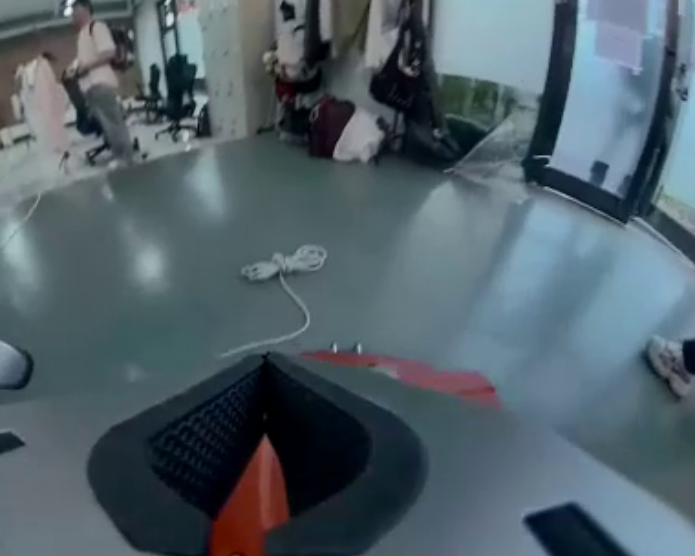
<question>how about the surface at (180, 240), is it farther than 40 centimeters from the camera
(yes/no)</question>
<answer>yes</answer>
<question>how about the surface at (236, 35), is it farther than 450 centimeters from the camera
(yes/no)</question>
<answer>no</answer>
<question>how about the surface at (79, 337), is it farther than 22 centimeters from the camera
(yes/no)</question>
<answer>yes</answer>
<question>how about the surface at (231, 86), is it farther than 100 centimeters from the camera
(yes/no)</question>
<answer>yes</answer>
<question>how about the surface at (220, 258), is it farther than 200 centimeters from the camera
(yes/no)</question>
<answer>no</answer>
